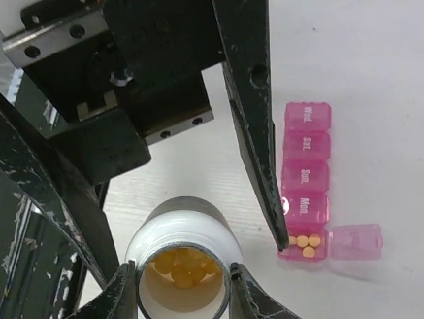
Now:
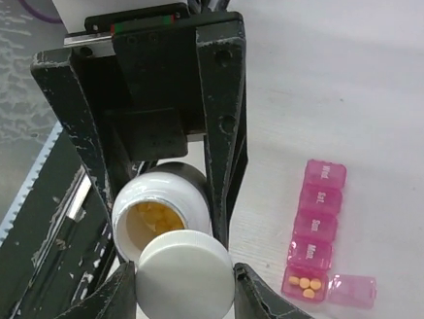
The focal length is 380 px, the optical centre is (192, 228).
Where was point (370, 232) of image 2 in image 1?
[366, 173]
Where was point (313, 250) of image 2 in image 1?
[307, 203]
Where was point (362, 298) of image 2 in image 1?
[368, 248]
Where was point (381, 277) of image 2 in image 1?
[385, 221]
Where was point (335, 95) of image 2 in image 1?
[306, 25]
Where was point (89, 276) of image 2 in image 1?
[68, 273]
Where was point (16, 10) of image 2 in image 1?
out of view
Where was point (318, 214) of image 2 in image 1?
[306, 163]
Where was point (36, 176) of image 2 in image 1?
out of view
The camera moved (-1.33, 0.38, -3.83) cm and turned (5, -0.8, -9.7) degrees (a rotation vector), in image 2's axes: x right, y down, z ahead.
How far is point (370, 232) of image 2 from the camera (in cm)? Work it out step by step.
Same point in image 1: (366, 173)
Lens distortion: small
Corrected for the turn = (366, 173) rotated by (-5, 0.8, 9.7) degrees = (375, 237)
Parallax in x = 375 - 370 = 5 px, too small to triangulate
Estimated depth ~ 37.3 cm
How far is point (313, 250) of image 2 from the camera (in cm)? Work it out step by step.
Same point in image 1: (307, 203)
Lens distortion: small
Corrected for the turn = (307, 203) rotated by (-5, 0.8, 9.7) degrees = (313, 256)
Parallax in y = 256 - 250 = 6 px, too small to triangulate
Estimated depth ~ 35.0 cm
